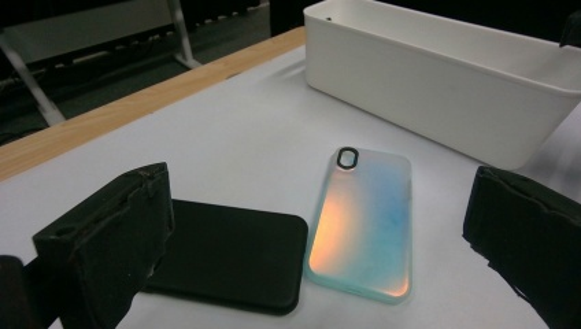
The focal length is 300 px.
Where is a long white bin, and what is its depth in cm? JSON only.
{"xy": [440, 76], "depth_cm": 27.3}
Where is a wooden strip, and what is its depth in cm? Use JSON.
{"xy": [139, 104], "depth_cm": 40.8}
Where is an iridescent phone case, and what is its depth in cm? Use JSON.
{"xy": [363, 224], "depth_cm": 24.7}
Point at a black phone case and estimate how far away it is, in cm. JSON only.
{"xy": [228, 255], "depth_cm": 21.5}
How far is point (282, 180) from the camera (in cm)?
28.2
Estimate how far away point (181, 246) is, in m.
0.22
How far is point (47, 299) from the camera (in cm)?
5.2
